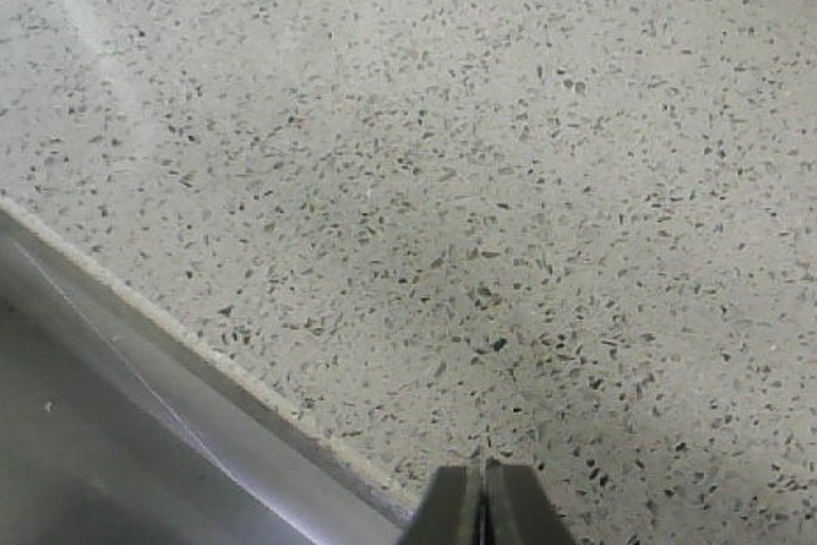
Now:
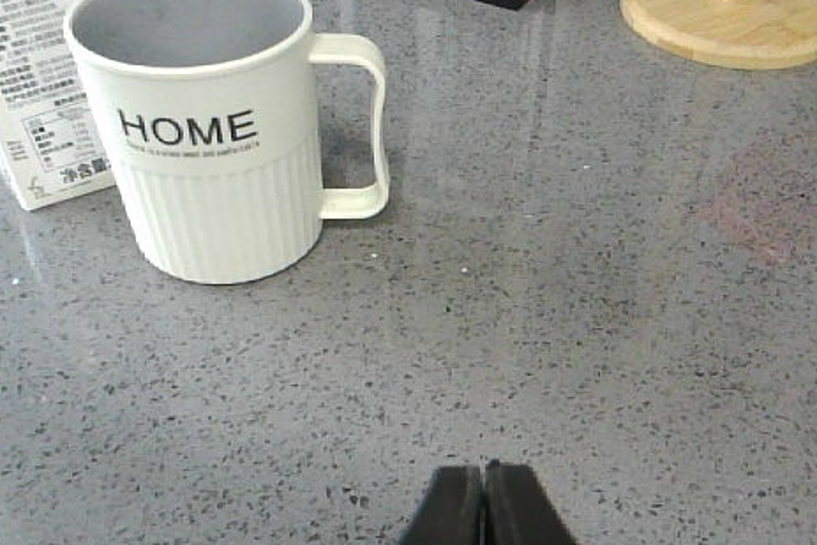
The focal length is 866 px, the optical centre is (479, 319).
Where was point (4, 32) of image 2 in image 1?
out of view
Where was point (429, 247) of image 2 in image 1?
out of view
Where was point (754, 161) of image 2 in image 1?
out of view
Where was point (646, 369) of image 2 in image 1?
out of view
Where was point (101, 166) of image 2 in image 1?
out of view
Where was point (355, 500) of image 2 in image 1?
[570, 84]
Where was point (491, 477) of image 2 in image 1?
on the gripper
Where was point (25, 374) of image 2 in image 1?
out of view
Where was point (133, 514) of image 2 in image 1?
[324, 61]
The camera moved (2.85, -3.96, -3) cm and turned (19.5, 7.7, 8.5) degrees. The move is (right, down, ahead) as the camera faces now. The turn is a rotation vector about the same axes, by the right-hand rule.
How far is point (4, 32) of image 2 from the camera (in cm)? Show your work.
Same point in image 1: out of view, so can't triangulate
Depth by eye: about 31.9 cm
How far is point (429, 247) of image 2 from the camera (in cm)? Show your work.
Same point in image 1: out of view, so can't triangulate
Depth by eye: about 36.9 cm
